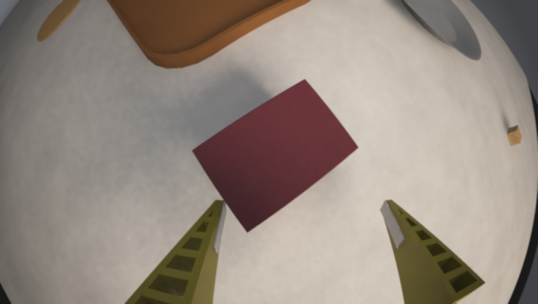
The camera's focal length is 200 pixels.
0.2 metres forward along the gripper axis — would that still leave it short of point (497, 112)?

nope

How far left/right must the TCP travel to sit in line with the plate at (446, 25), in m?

Measured sideways from the fingers, the position of the plate is 0.229 metres to the right.

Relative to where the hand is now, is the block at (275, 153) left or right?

Relative to my fingers, the block at (275, 153) is on my left.

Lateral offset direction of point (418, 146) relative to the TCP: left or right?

Compared with the jaws, point (418, 146) is off to the right.

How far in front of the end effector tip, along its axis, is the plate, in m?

Looking down the gripper's axis, the fingertips are behind the plate by 0.179 metres.

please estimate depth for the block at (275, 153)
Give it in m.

The distance from the camera to the block at (275, 153) is 0.078 metres.

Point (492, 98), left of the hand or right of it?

The lateral correction needed for point (492, 98) is to the right.

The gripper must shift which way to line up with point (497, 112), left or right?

Point (497, 112) is positioned to the gripper's right.

